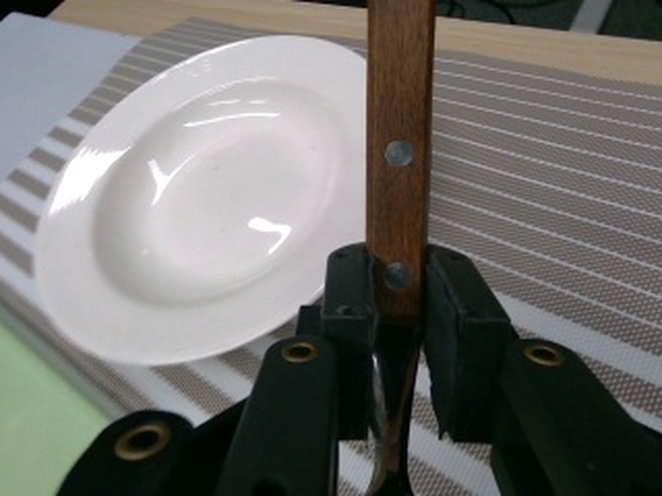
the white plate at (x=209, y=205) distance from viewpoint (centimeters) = 26.9
